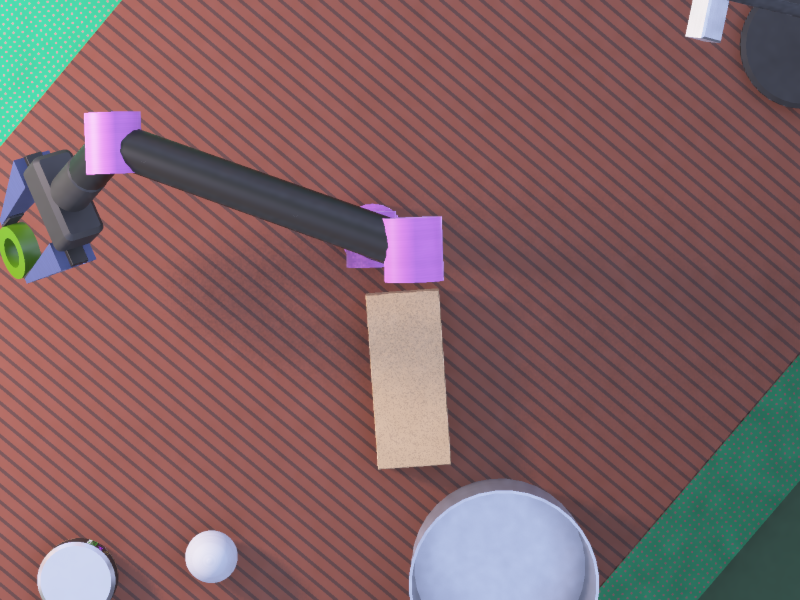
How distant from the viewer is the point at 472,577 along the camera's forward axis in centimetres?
255.5

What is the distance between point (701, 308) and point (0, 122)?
1102mm

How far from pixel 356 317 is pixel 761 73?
0.511 metres

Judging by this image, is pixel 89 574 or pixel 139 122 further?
pixel 89 574

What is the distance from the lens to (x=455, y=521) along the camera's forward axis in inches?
100.43

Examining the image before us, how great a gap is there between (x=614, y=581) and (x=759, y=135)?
2.896 ft

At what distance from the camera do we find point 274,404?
8.360 ft

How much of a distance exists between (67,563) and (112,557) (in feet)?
0.173

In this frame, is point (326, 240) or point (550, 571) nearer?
point (326, 240)

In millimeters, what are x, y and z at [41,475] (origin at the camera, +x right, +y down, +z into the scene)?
(-393, 192, 2553)

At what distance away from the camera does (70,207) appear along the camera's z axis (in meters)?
2.239

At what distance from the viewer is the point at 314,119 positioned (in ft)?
8.301

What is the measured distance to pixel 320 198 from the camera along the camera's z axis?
6.807 feet

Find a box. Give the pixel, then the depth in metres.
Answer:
(408,378), 2.505 metres

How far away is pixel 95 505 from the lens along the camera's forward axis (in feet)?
8.383

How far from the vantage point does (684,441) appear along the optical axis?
2.549 m

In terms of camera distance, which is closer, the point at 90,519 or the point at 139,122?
the point at 139,122

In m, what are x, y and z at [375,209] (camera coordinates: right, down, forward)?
(-0.026, -0.097, 2.501)
